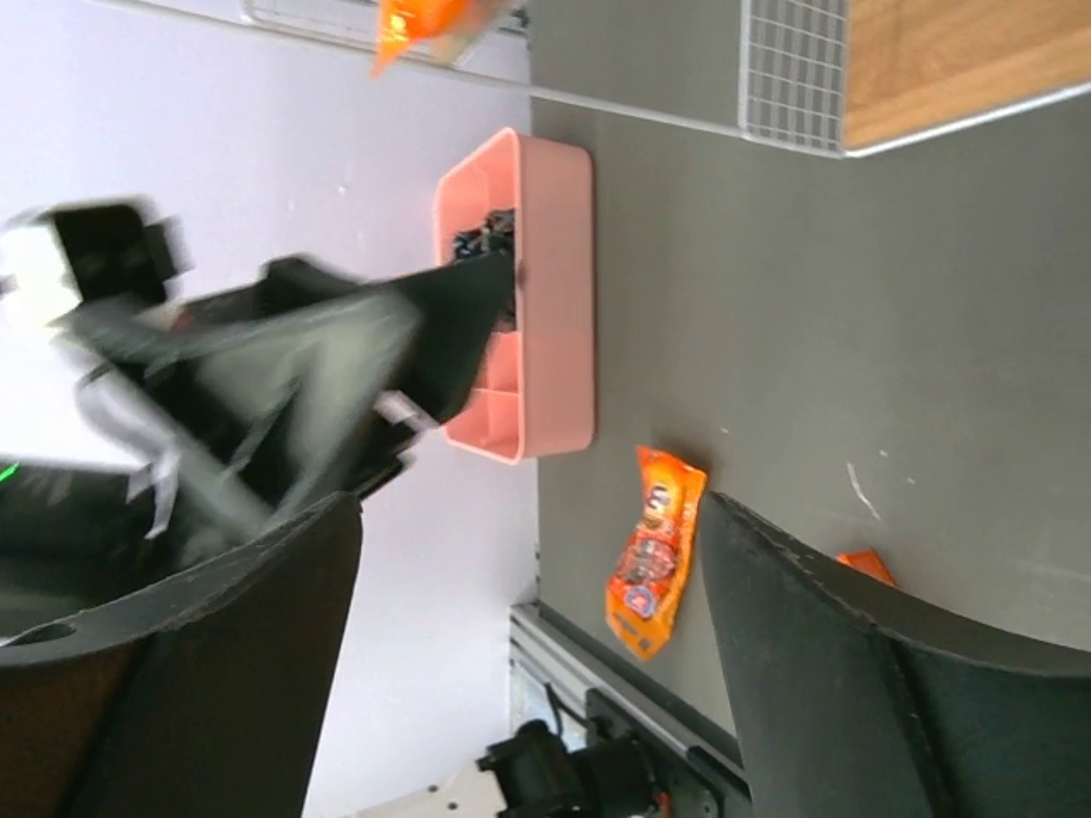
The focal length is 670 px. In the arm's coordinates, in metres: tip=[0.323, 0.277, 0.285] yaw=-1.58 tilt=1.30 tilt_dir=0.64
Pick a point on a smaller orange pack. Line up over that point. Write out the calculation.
Smaller orange pack: pixel (645, 587)
Spot straight below the gripper: right of the picture
Offset right in the picture ≈ -0.317 m
Offset up in the picture ≈ -0.118 m
Picture right, in the arm's axes = (cos(yaw), sin(yaw)) = (cos(-1.58), sin(-1.58)) = (-0.009, -1.000)
Picture up, in the arm's axes = (-sin(yaw), cos(yaw)) = (1.000, -0.009)
Move = offset right × picture right + offset up × picture up = -0.317 × (-0.009, -1.000) + (-0.118) × (1.000, -0.009) = (-0.115, 0.318) m
Target = tip + move = (0.323, 0.277) + (-0.115, 0.318) = (0.208, 0.595) m
Length of the move = √((-0.115)² + 0.318²) = 0.338 m
Lined up before moving (within 0.02 m)? 0.338 ≥ 0.02, so no
